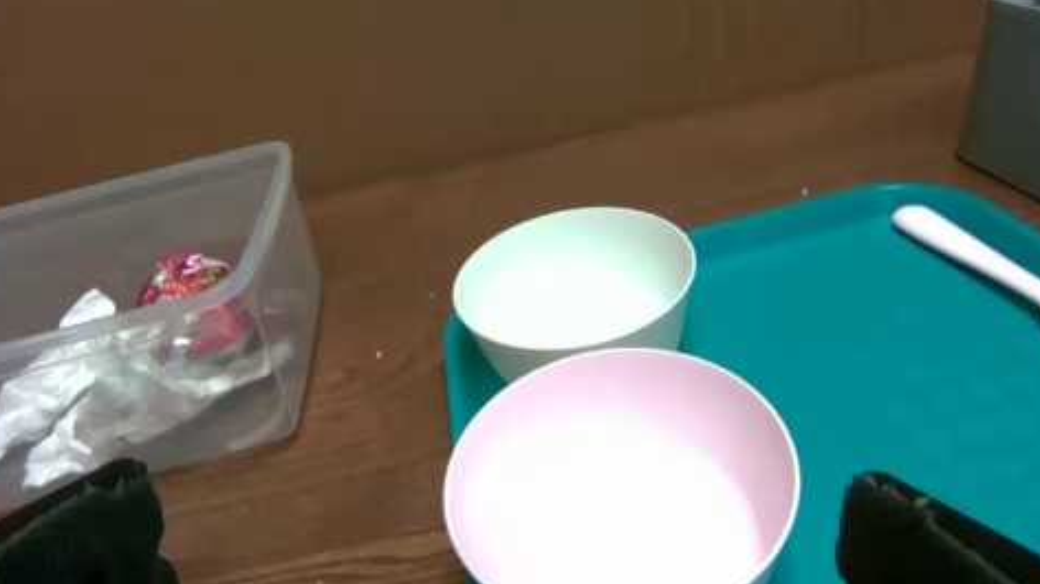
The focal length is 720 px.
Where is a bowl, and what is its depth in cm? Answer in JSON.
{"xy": [620, 499], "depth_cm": 27.6}
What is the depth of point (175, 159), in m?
0.612
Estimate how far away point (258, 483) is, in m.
0.343
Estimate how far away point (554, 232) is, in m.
0.398
